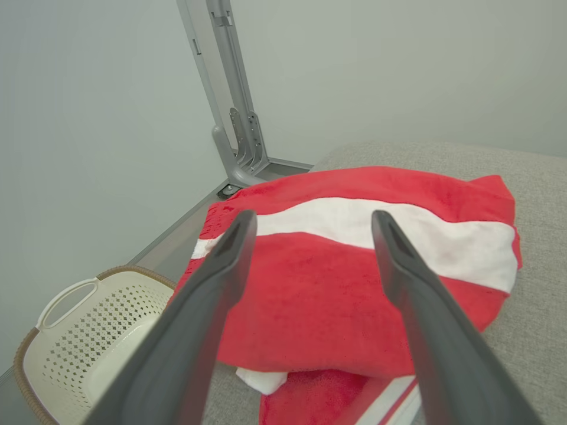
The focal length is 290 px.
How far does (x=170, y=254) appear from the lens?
82.2 centimetres

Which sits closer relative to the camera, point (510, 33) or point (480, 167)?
point (480, 167)

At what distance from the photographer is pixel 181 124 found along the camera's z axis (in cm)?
71.3

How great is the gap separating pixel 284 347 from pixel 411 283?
8.9 centimetres

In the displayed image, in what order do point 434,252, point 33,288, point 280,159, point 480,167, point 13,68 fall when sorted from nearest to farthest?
point 434,252, point 480,167, point 13,68, point 33,288, point 280,159

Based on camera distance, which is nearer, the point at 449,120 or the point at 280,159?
the point at 449,120

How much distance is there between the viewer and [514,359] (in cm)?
16.3

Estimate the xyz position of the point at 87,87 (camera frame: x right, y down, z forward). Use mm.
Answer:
(-355, -227, 528)

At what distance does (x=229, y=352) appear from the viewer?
0.16 m

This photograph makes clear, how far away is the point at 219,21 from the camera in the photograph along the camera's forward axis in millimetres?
733

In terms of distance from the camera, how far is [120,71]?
565 millimetres

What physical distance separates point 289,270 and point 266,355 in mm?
42

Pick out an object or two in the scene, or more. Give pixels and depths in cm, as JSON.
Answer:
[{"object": "pale perforated basket", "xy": [98, 330], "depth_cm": 58.9}, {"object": "grey metal post", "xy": [235, 118], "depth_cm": 91.9}]

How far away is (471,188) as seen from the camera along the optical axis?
6.47 inches

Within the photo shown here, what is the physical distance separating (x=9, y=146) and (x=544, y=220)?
0.72 metres

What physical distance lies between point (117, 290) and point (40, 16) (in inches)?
19.40

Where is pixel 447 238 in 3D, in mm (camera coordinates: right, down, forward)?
(91, 14, 152)

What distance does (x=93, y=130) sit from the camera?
553mm
